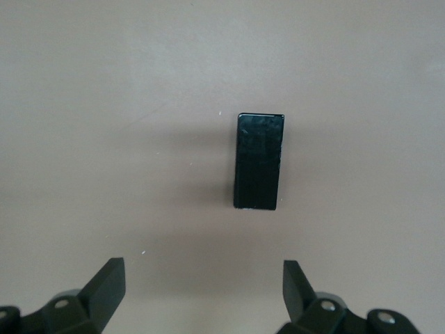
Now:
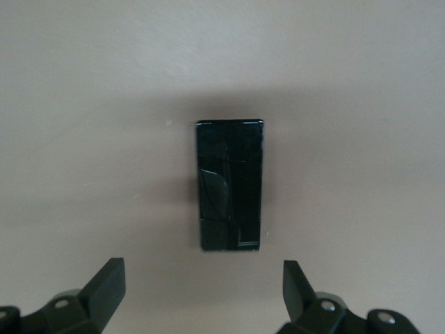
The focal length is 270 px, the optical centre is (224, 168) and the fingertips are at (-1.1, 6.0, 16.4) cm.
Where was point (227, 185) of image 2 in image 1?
[255, 161]
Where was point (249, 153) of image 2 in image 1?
[273, 139]
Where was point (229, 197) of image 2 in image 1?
[256, 170]
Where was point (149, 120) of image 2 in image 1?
[207, 111]
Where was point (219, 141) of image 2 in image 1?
[253, 128]
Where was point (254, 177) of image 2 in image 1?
[275, 155]
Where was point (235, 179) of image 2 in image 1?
[261, 158]
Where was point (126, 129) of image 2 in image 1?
[190, 115]
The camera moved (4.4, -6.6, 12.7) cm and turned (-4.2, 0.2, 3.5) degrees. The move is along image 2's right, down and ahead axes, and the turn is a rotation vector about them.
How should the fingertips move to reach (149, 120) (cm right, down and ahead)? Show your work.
In image 1: (207, 111)
Lens distortion: small
With the camera's turn undone = (207, 111) rotated by (4.2, -0.2, -3.5) degrees = (202, 91)
Shift in x = 202 − 149 = 53 px
Pixels from centre = 202 − 224 = -22 px
Depth = (focal length × move right − pixels from centre × move ahead) / shift = (270 × 4.4 − (-22) × 12.7) / 53 = (1188 − (-279.4)) / 53 = 1467.4 / 53 = 27.7 cm
Right of the camera = (x − centre x) × depth / focal length = (149 − 224) × 27.7 / 270 = -7.7 cm
Down from the camera = (y − centre y) × depth / focal length = (120 − 168) × 27.7 / 270 = -4.9 cm
Offset = (right, down, depth) − fingertips = (-7.7, -4.9, 27.7) − (-1.1, 6.0, 16.4) = (-6.6, -10.9, 11.3) cm
Would the fingertips close on that exact spot? no
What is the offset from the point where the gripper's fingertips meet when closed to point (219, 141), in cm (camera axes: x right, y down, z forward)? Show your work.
In image 1: (253, 128)
Lens distortion: small
With the camera's turn undone = (253, 128) rotated by (4.2, -0.2, -3.5) degrees = (249, 106)
Shift in y = 106 − 141 = -35 px
Pixels from centre = 106 − 168 = -62 px
Depth = (focal length × move down − pixels from centre × move ahead) / shift = (270 × (-6.6) − (-62) × 12.7) / (-35) = (-1782 − (-787.4)) / (-35) = -994.6 / (-35) = 28.4 cm
Right of the camera = (x − centre x) × depth / focal length = (219 − 224) × 28.4 / 270 = -0.5 cm
Down from the camera = (y − centre y) × depth / focal length = (141 − 168) × 28.4 / 270 = -2.8 cm
Offset = (right, down, depth) − fingertips = (-0.5, -2.8, 28.4) − (-1.1, 6.0, 16.4) = (0.6, -8.8, 12.0) cm
Would the fingertips close on that exact spot? no
